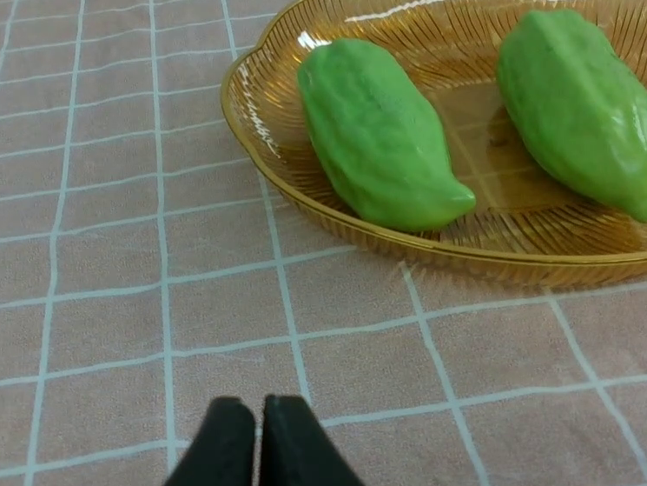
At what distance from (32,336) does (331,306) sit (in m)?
0.116

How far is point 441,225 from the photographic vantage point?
30.1 centimetres

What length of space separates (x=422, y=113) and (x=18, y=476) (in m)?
0.201

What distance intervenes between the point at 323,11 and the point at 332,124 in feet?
0.339

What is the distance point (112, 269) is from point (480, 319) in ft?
0.488

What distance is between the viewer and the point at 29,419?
0.266 meters

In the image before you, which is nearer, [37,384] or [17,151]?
[37,384]

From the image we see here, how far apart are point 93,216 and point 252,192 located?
0.240ft

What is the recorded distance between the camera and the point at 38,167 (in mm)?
381

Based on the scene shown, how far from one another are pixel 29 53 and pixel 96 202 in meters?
0.168

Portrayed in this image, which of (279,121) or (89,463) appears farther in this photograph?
(279,121)

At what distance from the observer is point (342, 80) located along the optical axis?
335 mm

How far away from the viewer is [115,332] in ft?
0.967

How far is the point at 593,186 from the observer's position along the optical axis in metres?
0.318

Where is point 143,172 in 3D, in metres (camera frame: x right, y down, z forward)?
(-0.087, -0.034, 0.373)

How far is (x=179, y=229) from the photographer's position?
33.9cm

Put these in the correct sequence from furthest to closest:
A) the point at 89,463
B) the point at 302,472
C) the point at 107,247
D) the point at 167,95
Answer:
the point at 167,95
the point at 107,247
the point at 89,463
the point at 302,472

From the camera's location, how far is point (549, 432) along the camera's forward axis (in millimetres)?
257

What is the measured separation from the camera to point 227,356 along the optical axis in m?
0.284

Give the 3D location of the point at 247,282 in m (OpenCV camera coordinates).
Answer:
(-0.031, 0.016, 0.312)

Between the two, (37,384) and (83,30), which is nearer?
(37,384)

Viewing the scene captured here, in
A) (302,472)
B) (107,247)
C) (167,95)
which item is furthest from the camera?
(167,95)

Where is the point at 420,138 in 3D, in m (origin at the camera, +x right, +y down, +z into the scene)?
(0.037, -0.040, 0.306)
